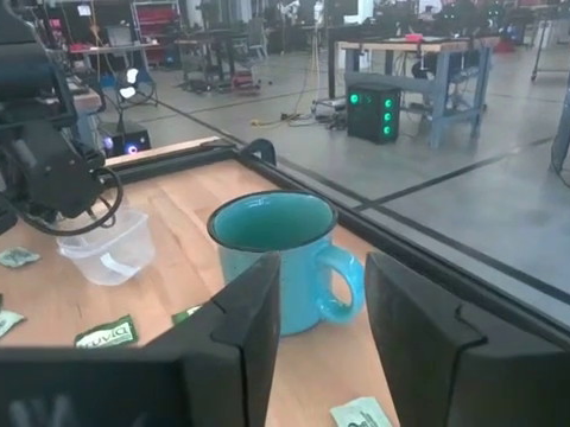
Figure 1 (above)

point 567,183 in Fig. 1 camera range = 2.52 m
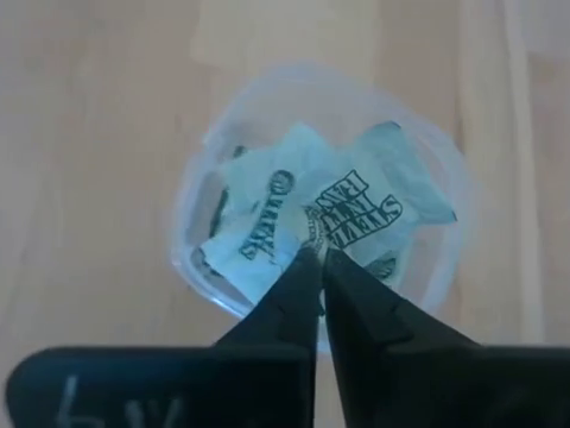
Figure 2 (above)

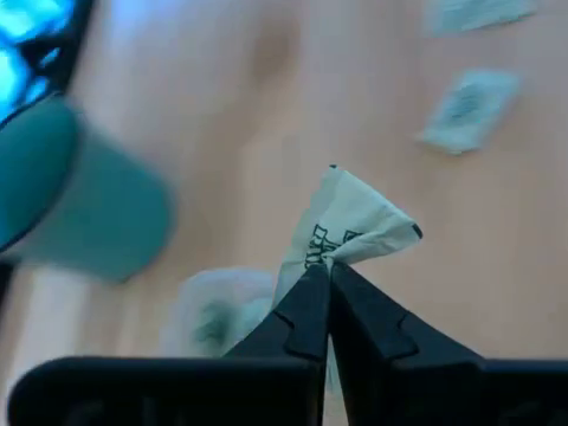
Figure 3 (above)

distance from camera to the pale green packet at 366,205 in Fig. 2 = 0.12 m
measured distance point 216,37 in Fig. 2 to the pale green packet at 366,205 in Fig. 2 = 0.12 m
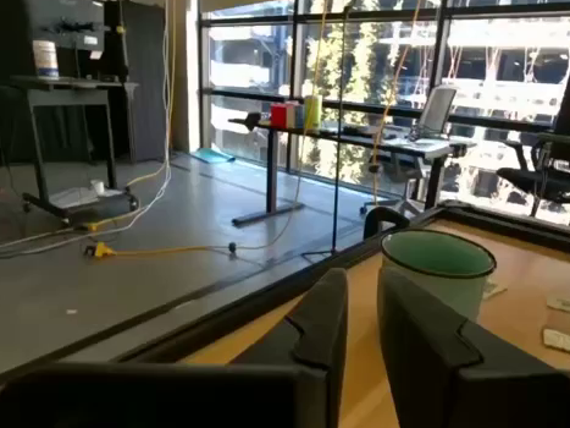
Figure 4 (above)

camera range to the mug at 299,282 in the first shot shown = 0.31 m
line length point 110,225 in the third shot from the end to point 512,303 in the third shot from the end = 0.19 m
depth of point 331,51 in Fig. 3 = 0.30 m
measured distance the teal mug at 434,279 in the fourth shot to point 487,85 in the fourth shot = 3.03 m
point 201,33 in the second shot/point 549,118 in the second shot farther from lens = point 549,118 in the second shot
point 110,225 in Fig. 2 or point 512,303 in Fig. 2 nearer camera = point 110,225 in Fig. 2
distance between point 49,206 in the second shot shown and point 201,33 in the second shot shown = 0.11 m
